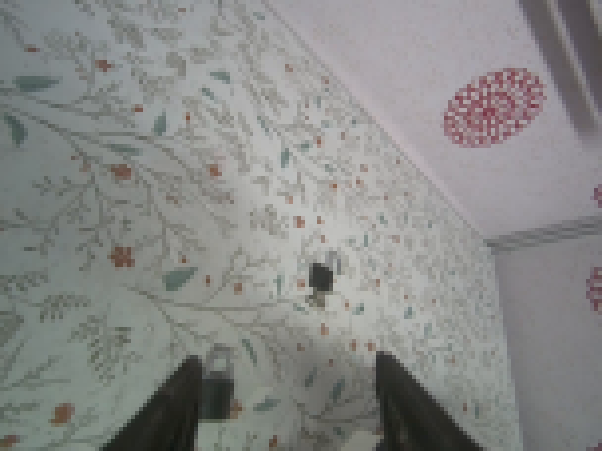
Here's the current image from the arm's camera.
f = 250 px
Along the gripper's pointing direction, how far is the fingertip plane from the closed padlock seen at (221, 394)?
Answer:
Projected onto the approach axis, the distance from the fingertips to the closed padlock seen at (221, 394) comes to 75 mm.
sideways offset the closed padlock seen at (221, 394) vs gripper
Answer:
Taken left-right from the claw, the closed padlock seen at (221, 394) is located 62 mm left.
